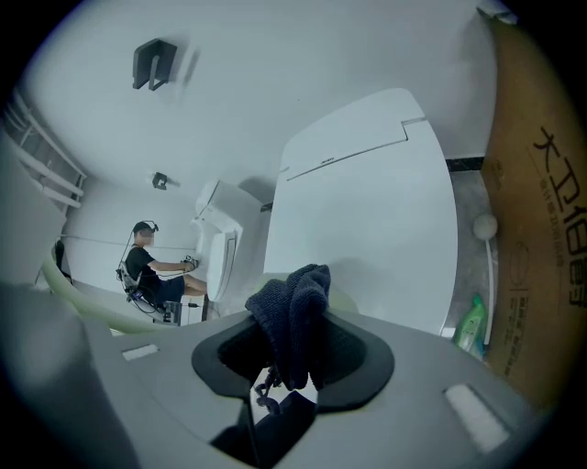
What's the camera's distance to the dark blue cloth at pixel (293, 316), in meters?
0.085 m or so.
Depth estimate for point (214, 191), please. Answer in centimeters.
Estimated at 66.8 cm.
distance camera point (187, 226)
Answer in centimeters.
Roughly 195.9 cm from the viewpoint.
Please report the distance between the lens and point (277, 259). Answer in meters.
Point (277, 259) sits about 0.333 m away.
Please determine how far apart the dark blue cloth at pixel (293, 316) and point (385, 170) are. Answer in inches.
About 9.5 in.
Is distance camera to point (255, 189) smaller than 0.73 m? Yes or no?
no
